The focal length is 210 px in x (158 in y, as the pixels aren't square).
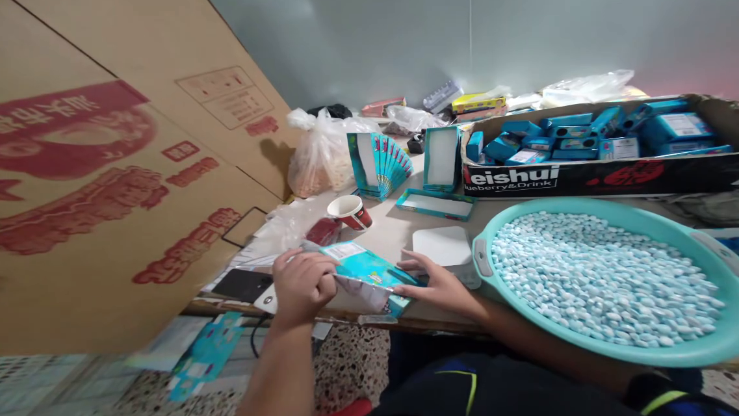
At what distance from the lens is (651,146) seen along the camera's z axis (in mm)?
372

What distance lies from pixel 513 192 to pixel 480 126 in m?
0.303

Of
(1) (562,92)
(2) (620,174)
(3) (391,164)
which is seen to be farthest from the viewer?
(1) (562,92)

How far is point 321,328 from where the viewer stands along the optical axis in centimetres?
116.7

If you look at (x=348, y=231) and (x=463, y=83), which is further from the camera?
(x=463, y=83)

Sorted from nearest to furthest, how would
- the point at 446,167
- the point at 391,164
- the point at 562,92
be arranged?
1. the point at 446,167
2. the point at 391,164
3. the point at 562,92

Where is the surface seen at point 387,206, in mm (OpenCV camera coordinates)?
(57, -6, 647)

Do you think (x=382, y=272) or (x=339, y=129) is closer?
(x=382, y=272)

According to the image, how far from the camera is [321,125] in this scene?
2.341 feet

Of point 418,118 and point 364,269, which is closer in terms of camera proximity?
point 364,269

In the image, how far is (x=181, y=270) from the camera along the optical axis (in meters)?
0.622

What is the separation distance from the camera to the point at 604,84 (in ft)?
1.986

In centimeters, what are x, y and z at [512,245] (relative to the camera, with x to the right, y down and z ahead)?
(25.6, 9.0, 33.2)

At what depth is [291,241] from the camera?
0.627 m

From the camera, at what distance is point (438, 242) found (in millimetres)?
447

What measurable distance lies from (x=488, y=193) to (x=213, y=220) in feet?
2.472

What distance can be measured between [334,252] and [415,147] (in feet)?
2.063

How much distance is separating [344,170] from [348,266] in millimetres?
473

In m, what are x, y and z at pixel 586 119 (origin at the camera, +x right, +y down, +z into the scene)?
(0.556, -0.305, 0.432)

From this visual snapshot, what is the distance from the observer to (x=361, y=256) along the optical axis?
0.426 m

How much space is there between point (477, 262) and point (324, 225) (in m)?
0.405

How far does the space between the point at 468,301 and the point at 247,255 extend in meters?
0.652

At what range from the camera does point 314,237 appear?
22.43 inches
